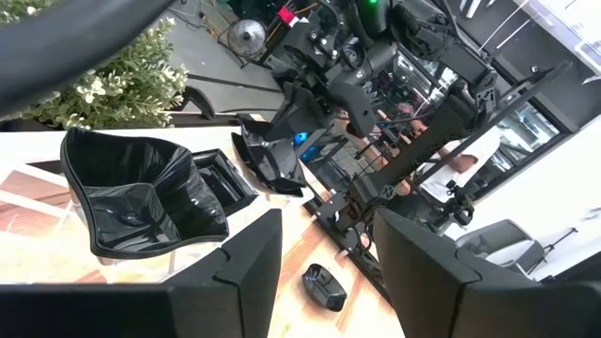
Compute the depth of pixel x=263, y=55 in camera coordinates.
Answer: about 435 centimeters
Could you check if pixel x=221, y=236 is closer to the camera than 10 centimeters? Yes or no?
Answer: no
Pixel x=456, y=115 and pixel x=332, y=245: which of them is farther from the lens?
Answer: pixel x=332, y=245
